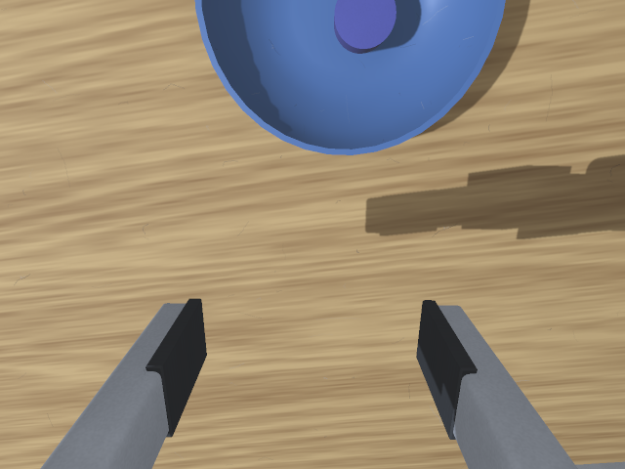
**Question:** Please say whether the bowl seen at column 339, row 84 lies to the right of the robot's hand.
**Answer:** Yes

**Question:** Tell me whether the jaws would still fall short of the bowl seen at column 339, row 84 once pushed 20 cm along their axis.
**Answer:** No

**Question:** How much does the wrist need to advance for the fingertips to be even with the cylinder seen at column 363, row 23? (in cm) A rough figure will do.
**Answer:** 8 cm

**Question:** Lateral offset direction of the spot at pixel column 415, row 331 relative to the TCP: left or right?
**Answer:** Right

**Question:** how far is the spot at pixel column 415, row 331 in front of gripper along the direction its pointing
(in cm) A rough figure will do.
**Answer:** 11 cm

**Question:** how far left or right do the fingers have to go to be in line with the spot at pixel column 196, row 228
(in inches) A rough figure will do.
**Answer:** Left: 3 in

